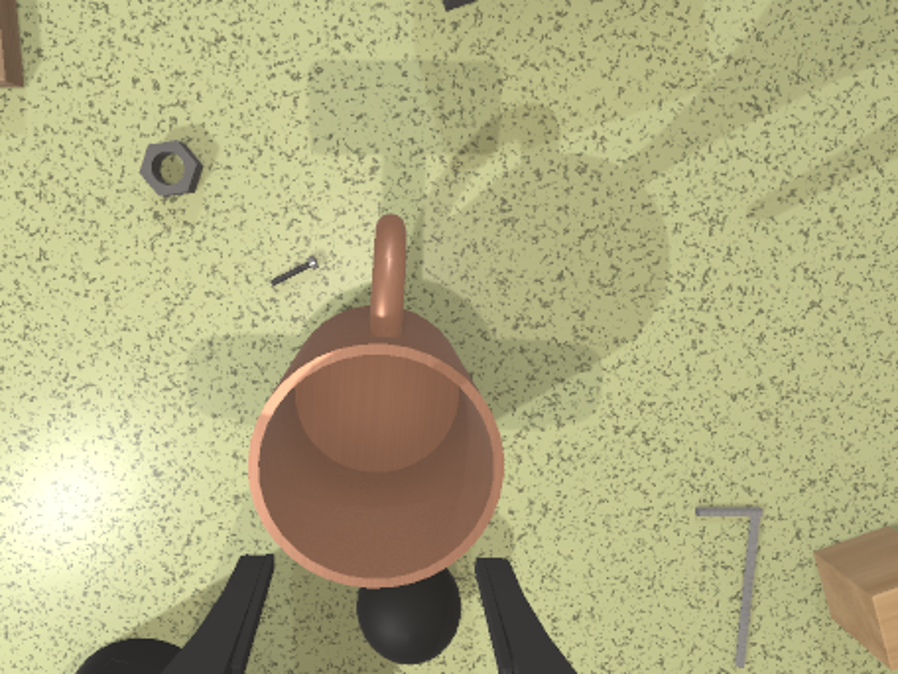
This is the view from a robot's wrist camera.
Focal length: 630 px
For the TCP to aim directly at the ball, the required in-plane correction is 0.5 inches to the right and 2.9 inches down.
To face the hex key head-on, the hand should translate 6.4 inches to the right and 3.1 inches down.
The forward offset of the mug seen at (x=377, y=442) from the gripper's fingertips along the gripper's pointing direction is 4.6 inches.
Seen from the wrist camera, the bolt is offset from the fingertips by 1.3 inches to the left.
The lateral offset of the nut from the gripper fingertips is 3.4 inches to the left.
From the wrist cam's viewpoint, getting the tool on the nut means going up.
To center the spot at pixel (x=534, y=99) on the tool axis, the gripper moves 2.4 inches to the right and 4.7 inches up.
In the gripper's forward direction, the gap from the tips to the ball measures 3.0 inches.
